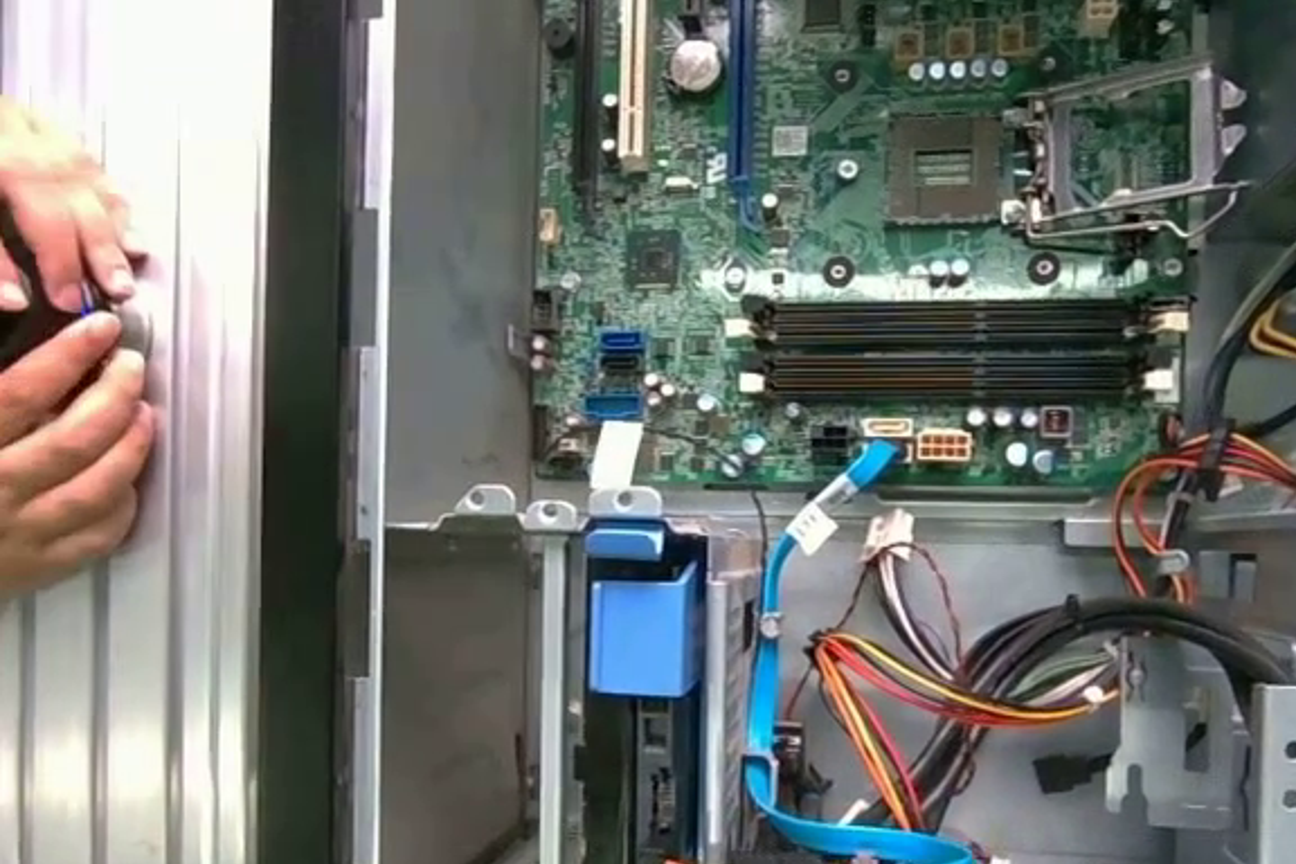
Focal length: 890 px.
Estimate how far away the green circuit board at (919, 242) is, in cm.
33.0
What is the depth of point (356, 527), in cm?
20.4
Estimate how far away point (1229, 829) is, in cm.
27.7
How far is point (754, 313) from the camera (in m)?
0.33
